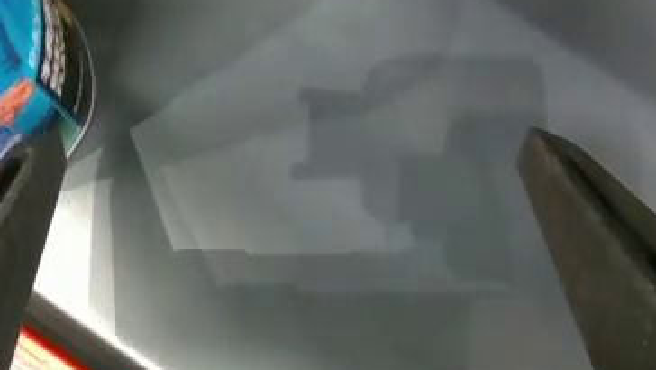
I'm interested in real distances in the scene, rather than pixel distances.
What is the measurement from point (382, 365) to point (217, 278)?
47 mm

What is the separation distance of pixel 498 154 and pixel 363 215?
0.042 metres

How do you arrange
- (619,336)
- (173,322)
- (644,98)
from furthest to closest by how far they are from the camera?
(644,98) → (173,322) → (619,336)

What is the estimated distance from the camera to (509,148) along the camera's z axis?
0.172m

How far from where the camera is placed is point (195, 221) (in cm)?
15.1

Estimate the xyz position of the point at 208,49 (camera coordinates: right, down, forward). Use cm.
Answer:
(-3.3, -3.7, 16.1)

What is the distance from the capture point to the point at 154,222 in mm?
150

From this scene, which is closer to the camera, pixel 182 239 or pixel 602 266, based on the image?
pixel 602 266

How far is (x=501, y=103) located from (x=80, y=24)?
0.119 meters

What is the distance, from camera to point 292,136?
160mm

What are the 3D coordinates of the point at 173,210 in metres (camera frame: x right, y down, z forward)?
(-0.040, 0.007, 0.151)

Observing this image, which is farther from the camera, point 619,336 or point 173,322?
point 173,322

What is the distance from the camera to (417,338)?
0.517 feet

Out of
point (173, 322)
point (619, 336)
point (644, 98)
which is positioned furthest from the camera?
point (644, 98)

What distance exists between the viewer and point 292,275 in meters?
0.154

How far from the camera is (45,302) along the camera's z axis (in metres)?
0.144

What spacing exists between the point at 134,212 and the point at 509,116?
0.106 metres

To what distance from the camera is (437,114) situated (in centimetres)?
17.0

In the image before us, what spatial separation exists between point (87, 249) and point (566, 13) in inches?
5.92

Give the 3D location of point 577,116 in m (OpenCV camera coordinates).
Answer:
(0.069, -0.019, 0.178)

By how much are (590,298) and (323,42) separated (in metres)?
0.094

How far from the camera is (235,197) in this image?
15.4 centimetres
